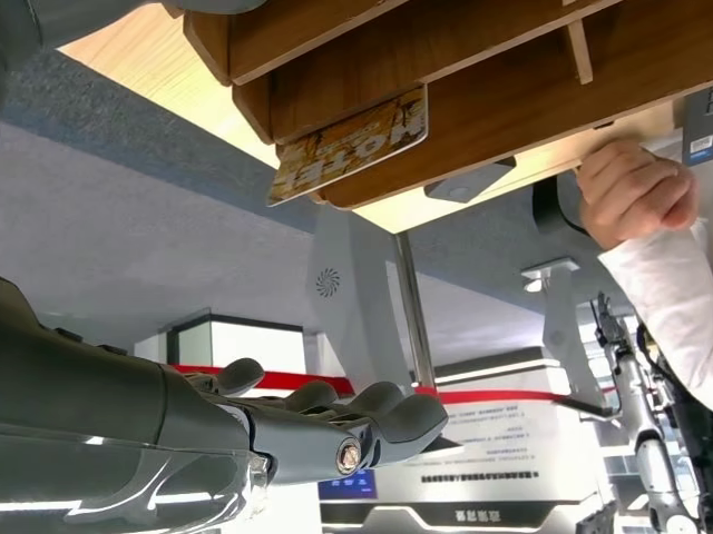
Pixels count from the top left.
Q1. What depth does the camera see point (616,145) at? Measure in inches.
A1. Around 18.6 inches.

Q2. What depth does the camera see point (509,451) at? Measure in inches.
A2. Around 330.2 inches.

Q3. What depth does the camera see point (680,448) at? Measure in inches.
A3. Around 72.5 inches.

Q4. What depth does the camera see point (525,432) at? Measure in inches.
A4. Around 326.7 inches.

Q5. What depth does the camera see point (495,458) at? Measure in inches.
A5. Around 334.0 inches.

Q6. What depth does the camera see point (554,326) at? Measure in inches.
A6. Around 141.8 inches.

